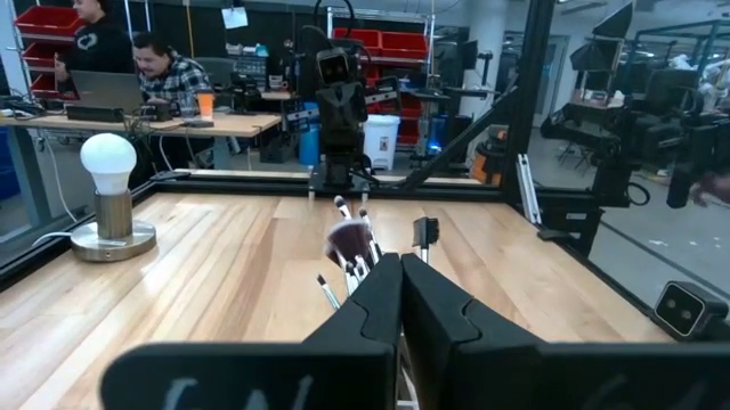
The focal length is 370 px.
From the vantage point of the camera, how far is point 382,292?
0.078 meters

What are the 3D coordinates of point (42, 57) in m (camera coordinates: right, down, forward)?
(-3.153, -1.465, 3.551)

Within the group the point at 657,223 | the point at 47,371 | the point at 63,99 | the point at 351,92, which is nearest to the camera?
the point at 47,371

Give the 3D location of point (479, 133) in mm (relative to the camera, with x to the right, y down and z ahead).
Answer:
(229, -153, 757)

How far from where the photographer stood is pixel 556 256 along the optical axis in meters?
0.563

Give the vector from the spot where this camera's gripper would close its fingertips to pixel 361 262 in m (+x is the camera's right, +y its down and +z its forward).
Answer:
(-0.016, 0.024, 0.187)

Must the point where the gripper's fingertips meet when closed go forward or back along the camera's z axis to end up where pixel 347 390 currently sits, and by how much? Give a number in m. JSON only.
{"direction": "back", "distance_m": 0.075}

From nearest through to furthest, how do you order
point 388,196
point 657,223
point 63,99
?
1. point 388,196
2. point 63,99
3. point 657,223

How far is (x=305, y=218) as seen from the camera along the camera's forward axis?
649mm

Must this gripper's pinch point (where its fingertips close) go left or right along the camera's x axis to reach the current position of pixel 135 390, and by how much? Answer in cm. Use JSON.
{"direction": "left", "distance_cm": 3.2}

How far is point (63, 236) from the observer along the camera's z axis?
0.490 metres

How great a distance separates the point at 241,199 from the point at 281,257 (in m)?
0.260

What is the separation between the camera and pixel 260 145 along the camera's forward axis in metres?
2.103

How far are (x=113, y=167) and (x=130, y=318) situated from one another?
20.1 centimetres

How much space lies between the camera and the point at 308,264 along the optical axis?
1.628 feet

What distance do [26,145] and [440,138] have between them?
351.2 centimetres

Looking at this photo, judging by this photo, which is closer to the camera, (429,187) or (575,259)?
(575,259)

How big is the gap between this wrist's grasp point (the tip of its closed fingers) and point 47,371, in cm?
35.7

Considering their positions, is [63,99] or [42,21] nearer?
[63,99]

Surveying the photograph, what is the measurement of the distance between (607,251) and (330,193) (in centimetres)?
259.1

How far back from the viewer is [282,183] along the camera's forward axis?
2.583 ft

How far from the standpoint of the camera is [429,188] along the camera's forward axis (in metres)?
0.810

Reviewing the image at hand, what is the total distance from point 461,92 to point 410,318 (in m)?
4.120

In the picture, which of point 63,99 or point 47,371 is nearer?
point 47,371

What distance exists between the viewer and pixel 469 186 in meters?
0.825

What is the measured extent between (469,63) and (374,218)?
385.2cm

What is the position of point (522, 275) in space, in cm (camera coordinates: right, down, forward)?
(21.1, 9.1, 50.2)
